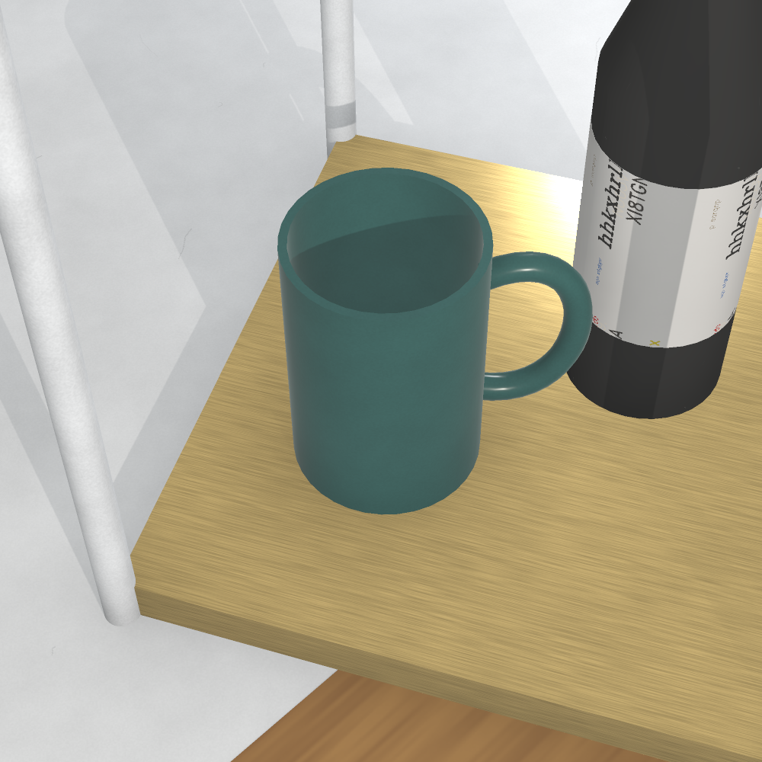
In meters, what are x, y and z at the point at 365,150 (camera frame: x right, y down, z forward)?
(-0.007, -0.099, 0.670)

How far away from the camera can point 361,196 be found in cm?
51.8

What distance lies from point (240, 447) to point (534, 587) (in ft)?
0.392

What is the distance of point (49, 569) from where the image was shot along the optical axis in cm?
55.5

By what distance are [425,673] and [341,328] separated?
0.120 m

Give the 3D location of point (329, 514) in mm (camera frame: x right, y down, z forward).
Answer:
(-18, 47, 548)

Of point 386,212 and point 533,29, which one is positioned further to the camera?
point 533,29

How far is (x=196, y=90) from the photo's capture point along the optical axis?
0.724 metres

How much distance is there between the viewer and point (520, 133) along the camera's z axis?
70.3cm

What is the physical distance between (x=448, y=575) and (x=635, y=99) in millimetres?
172

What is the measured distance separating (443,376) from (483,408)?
8.3 centimetres

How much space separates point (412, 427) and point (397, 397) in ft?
0.058

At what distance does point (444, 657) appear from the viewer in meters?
0.511

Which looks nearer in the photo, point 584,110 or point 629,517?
point 629,517

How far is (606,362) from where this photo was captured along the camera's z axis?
0.559 m

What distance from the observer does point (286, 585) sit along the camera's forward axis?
1.738ft

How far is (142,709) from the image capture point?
520 mm

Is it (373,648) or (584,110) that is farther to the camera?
(584,110)

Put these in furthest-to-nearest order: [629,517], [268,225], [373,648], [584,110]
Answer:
[584,110] > [268,225] > [629,517] > [373,648]

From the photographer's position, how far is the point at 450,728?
1.687ft

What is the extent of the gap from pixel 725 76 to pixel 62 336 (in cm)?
20.7

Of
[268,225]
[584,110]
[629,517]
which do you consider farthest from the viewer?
[584,110]

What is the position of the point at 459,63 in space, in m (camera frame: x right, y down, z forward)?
(0.037, -0.150, 0.735)
